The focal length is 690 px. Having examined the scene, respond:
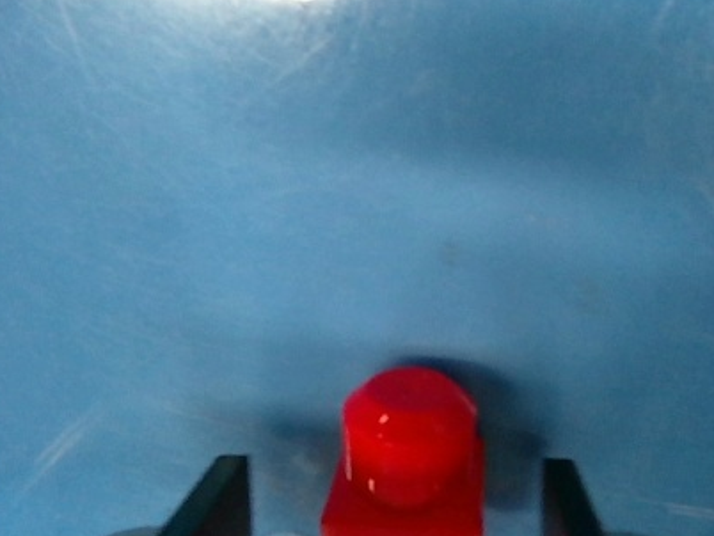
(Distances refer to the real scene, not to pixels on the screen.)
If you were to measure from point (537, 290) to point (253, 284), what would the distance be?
0.199 feet

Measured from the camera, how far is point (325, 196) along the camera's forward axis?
14.2 centimetres

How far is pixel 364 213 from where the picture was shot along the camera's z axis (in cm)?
14.2

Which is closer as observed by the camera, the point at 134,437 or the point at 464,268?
the point at 464,268

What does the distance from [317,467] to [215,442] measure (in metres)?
0.025

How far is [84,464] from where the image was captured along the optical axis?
6.91 inches

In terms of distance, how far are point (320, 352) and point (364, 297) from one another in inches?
0.67

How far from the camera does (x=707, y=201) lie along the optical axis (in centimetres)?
12.9

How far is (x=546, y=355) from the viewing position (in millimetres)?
146

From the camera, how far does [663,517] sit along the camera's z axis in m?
0.154

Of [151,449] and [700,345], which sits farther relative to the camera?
[151,449]

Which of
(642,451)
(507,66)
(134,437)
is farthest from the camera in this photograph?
(134,437)

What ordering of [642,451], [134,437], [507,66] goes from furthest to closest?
1. [134,437]
2. [642,451]
3. [507,66]

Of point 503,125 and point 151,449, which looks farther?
point 151,449

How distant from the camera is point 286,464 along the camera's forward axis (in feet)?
0.545

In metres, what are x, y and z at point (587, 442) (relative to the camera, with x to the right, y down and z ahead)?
(0.052, 0.040, 0.151)

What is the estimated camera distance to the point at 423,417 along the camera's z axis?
134 millimetres

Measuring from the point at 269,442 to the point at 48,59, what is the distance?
0.310ft

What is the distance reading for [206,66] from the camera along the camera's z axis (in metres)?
0.138

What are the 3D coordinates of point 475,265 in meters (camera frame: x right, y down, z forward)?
(0.025, -0.001, 0.142)

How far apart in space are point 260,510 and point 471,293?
7.7cm

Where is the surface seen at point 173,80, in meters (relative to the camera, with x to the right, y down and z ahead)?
(-0.036, -0.037, 0.140)
